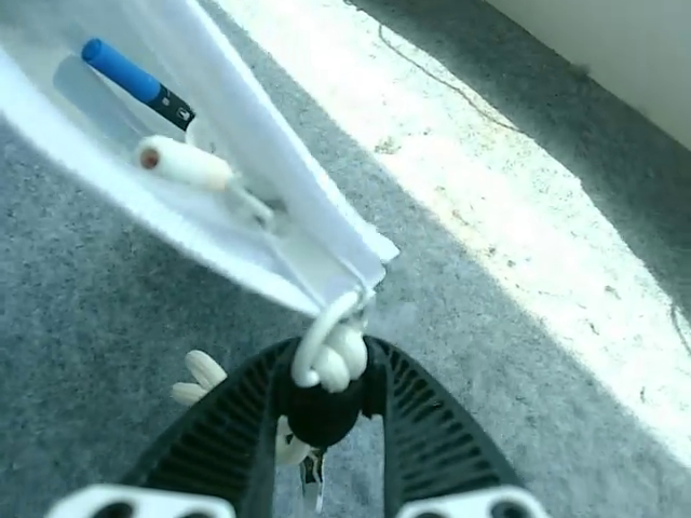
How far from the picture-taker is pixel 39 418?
209mm

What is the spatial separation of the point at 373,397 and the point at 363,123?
26.3 cm

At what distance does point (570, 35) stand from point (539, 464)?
1.180 ft

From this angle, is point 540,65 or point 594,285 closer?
point 594,285

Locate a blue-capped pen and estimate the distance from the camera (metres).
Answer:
[136, 76], 0.168 metres

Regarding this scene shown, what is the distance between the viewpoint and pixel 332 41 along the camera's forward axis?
390 millimetres

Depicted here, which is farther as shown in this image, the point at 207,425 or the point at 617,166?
the point at 617,166

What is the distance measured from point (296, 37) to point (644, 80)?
0.921 ft

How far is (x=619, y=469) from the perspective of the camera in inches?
9.40

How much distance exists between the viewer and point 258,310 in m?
0.253

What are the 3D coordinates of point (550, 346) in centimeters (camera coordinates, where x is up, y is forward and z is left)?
(-4.8, 27.1, -10.7)

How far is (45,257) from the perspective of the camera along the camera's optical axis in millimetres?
250

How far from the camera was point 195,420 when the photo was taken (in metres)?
0.091

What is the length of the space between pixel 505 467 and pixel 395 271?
7.85 inches

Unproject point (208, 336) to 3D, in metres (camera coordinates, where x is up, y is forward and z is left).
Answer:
(-0.038, 0.241, 0.074)

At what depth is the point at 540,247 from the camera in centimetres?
31.0

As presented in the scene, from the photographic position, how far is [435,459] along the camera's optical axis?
0.085m

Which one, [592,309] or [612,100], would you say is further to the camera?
[612,100]

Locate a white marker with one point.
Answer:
(189,164)
